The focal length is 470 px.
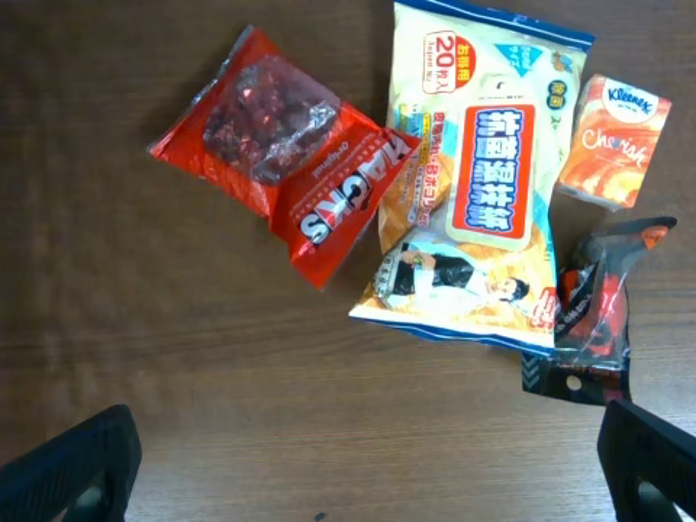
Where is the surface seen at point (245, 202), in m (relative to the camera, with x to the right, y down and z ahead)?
(-0.067, -0.039, 0.317)

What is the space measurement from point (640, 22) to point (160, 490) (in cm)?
47.9

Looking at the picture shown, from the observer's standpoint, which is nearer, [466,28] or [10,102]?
[466,28]

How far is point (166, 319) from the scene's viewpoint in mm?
345

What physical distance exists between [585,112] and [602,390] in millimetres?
186

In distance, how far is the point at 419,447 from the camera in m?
0.332

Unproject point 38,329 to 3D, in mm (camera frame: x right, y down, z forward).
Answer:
(-225, 50, 352)

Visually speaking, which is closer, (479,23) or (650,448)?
(650,448)

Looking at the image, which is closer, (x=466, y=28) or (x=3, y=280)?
(x=466, y=28)

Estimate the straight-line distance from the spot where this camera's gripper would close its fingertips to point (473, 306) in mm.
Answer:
205

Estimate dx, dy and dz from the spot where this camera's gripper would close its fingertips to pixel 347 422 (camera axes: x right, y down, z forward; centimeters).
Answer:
(-0.4, 8.1, 24.0)

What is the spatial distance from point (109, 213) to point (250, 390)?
0.163m

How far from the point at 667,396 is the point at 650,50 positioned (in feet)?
0.802

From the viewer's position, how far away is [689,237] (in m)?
0.316

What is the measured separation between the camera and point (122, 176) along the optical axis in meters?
0.346

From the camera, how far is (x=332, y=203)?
0.297 meters

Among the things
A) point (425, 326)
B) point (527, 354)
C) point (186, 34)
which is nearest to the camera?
point (425, 326)

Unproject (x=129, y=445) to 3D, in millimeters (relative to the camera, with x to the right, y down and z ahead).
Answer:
(-43, 37, 95)

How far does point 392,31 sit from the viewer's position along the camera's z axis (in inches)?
13.03

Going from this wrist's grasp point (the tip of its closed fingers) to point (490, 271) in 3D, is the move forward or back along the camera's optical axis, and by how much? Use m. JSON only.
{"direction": "forward", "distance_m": 0.184}

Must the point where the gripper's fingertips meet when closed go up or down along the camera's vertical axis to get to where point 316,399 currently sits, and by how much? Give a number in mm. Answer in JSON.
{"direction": "down", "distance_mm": 65}

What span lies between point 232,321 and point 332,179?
126mm

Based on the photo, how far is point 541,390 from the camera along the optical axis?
1.005 ft

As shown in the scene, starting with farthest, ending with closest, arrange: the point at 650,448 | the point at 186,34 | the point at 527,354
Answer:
the point at 186,34 > the point at 527,354 > the point at 650,448

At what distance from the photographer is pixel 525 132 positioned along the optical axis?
28.5 centimetres

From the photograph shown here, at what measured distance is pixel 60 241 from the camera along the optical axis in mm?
350

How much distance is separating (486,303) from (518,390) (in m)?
0.084
